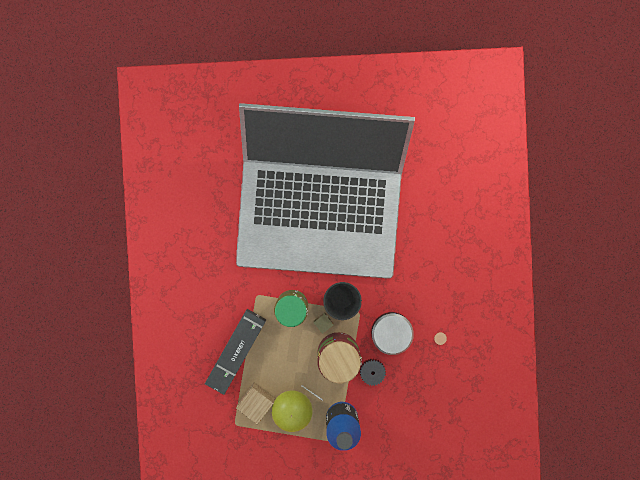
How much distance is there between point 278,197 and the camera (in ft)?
5.867

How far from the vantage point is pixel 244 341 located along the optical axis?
177.6 cm

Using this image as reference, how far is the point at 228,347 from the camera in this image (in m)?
1.776

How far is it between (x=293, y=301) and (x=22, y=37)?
129.7 centimetres

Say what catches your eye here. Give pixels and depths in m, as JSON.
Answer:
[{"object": "can", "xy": [392, 333], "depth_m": 1.776}, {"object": "gear", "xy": [374, 376], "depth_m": 1.791}]

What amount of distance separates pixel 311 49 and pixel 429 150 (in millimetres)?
796

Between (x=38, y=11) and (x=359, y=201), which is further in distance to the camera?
(x=38, y=11)

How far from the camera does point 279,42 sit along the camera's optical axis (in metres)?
2.465

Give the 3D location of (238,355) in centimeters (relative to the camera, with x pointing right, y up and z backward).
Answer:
(-16.6, -23.5, -177.7)

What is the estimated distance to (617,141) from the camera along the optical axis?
8.124 feet

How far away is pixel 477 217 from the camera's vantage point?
1803mm

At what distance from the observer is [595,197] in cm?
248.2

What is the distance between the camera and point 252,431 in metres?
1.818

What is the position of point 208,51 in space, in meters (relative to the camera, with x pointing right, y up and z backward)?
(-0.315, 0.532, -2.466)

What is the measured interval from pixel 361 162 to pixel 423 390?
49.0 cm

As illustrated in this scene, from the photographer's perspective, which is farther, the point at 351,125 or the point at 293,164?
the point at 293,164

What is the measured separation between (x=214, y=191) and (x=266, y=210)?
0.115 m

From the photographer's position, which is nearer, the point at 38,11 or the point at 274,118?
the point at 274,118
